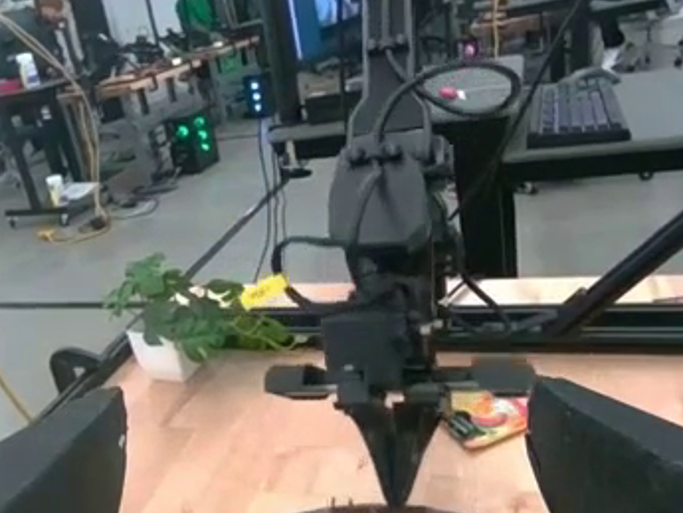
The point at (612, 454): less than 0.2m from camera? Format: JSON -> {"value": true}
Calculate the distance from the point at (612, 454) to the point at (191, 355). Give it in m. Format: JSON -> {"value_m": 0.587}
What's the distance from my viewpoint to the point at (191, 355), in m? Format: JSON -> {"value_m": 0.636}
